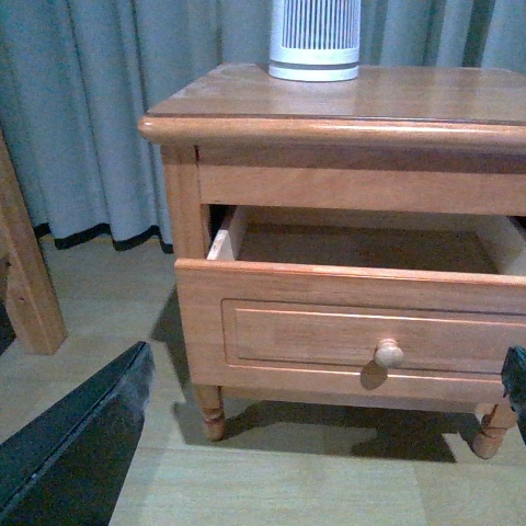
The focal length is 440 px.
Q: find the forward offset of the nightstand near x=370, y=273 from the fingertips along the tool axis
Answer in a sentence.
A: Along where the gripper points, the separation between its tips and the nightstand near x=370, y=273 is 9.3 in.
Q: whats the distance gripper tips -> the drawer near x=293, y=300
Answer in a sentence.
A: The distance separating the drawer near x=293, y=300 from the fingertips is 11.0 in.
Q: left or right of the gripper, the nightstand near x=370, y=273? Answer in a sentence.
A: Measured against the claw, the nightstand near x=370, y=273 lies right.
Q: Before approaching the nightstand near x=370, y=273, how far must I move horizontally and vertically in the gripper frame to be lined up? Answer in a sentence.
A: The alignment correction needed for the nightstand near x=370, y=273 in the tool frame is 2.4 in to the right and 4.5 in down.
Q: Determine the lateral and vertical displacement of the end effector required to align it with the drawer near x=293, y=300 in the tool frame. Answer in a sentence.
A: The sideways and vertical offset from the gripper's axis to the drawer near x=293, y=300 is 0.1 in to the left and 5.7 in down.
